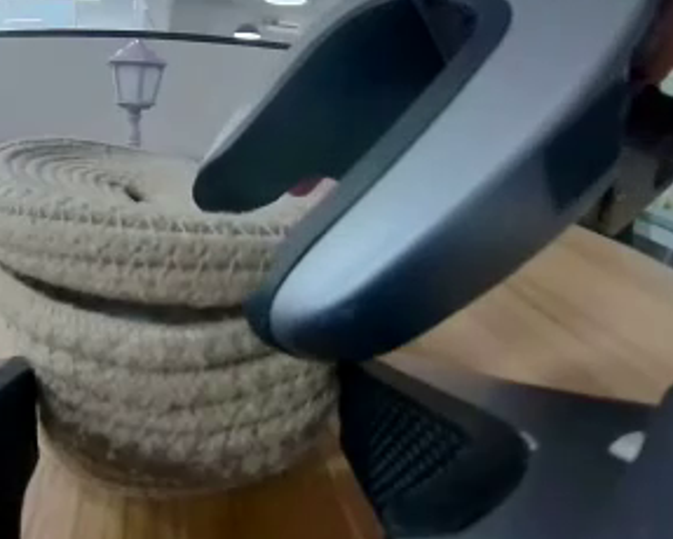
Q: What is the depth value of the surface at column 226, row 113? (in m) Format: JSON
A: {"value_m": 0.638}
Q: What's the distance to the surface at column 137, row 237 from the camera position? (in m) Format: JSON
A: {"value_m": 0.064}
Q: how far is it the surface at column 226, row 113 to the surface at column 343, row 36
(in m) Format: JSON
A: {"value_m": 0.606}
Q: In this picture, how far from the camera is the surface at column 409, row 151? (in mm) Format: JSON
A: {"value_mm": 87}
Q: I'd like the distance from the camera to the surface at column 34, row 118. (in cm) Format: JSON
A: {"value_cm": 47.5}
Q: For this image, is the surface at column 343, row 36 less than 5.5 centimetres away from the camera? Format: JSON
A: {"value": false}
